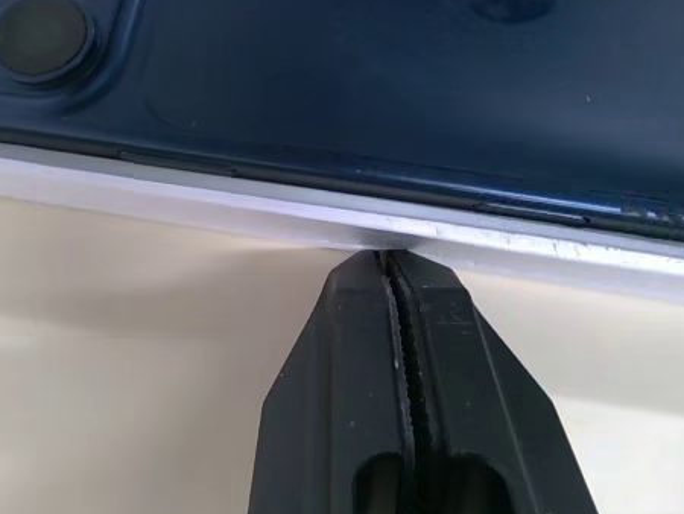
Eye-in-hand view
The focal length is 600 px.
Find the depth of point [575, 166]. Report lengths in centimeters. Point [575, 166] sits about 9.1cm away.
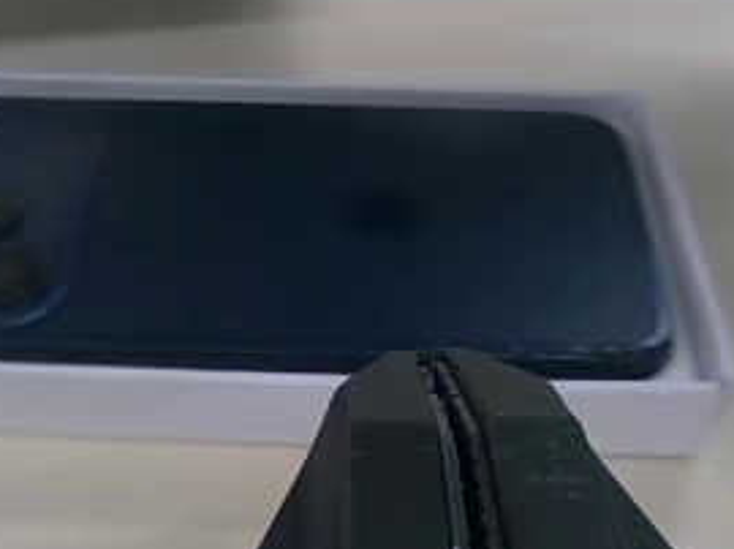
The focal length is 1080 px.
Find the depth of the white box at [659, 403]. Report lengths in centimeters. The white box at [659, 403] sits about 19.2cm away.
